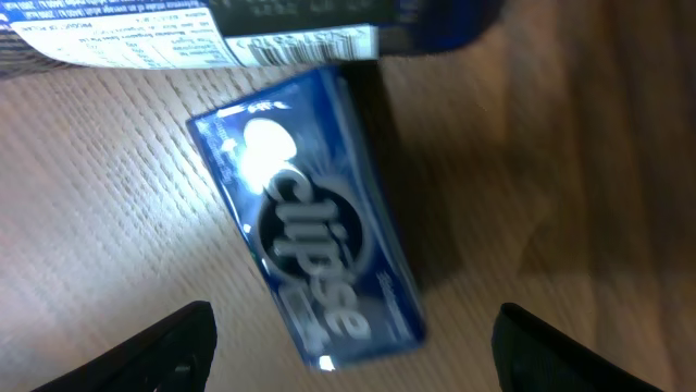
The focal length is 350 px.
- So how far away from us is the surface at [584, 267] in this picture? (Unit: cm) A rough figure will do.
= 11
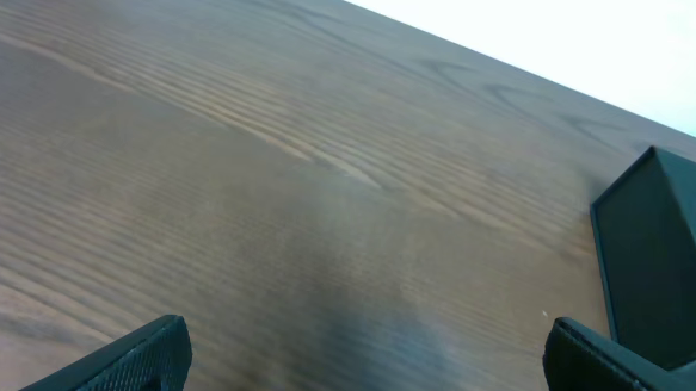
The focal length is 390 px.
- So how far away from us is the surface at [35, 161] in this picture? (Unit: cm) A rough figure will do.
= 27
